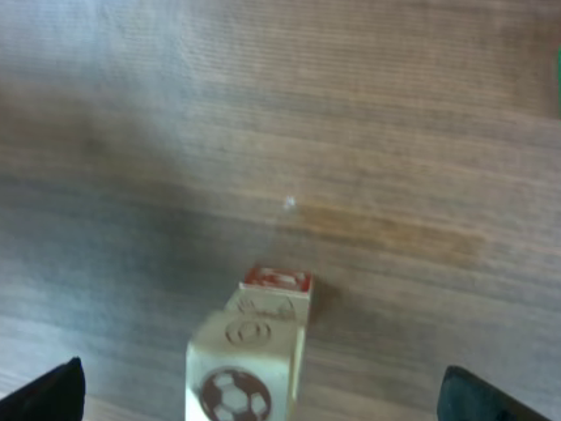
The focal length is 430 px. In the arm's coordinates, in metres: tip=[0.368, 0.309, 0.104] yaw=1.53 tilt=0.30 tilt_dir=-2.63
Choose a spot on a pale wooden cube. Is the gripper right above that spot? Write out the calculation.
Pale wooden cube: at (243, 349)
Spot straight below the gripper: (300, 263)
Offset right in the image ≈ -0.010 m
Offset up in the image ≈ -0.004 m
Image right, in the arm's axes = (cos(yaw), sin(yaw)) = (cos(1.53), sin(1.53)) = (0.041, 0.999)
Image up, in the arm's axes = (-sin(yaw), cos(yaw)) = (-0.999, 0.041)
Move = offset right × image right + offset up × image up = -0.010 × (0.041, 0.999) + (-0.004) × (-0.999, 0.041) = (0.004, -0.010) m
New position = tip + move = (0.368, 0.309) + (0.004, -0.010) = (0.372, 0.299) m
Distance to move = √(0.004² + (-0.010)²) = 0.011 m
Lined up (within 0.02 m)? 0.011 < 0.02, so yes
